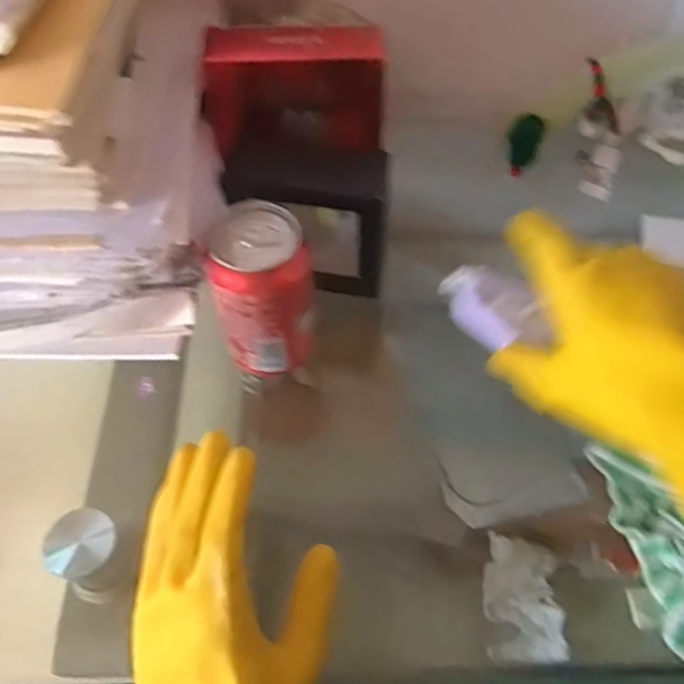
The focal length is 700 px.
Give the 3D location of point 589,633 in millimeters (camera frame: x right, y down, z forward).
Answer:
(247, 290, 686)

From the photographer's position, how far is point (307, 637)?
14.32 inches

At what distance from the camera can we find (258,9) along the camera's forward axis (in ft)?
1.666

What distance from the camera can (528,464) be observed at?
685 millimetres

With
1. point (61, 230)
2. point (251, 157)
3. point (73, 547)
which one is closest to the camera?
point (61, 230)

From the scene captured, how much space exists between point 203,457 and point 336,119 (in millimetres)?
251

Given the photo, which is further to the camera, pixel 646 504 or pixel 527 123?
pixel 527 123

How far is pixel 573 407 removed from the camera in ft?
1.168

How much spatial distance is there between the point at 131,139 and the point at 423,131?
33.7 centimetres

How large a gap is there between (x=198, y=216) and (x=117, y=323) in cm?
10.5

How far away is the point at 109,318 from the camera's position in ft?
1.522

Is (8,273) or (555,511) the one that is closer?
(8,273)

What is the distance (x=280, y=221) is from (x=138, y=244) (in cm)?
8.4

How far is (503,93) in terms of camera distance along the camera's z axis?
63.9 cm

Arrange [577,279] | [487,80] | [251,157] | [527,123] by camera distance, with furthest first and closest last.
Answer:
[487,80], [527,123], [251,157], [577,279]

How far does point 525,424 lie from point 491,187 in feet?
0.769

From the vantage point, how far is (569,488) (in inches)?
27.42

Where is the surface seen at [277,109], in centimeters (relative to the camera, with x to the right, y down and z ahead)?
(-4.4, -16.2, 48.5)

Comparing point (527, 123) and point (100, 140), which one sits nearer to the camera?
point (100, 140)

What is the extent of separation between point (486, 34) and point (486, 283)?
32.6 cm

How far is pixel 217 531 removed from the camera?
13.82 inches

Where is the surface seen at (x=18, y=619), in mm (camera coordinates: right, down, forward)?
(-250, 214, 559)

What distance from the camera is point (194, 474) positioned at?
1.252ft
